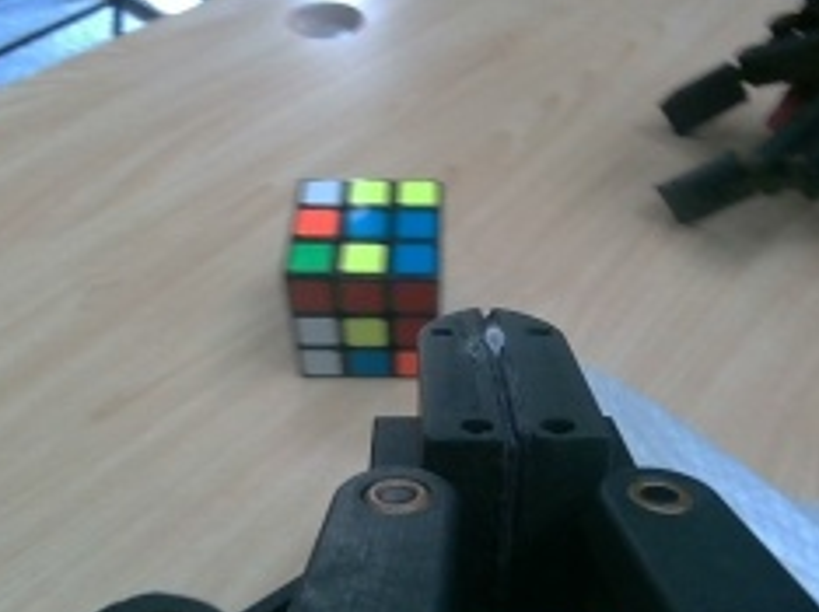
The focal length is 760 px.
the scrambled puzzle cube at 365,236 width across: 5.1 cm
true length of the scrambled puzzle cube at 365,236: 7.6 cm
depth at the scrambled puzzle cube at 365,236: 27.8 cm
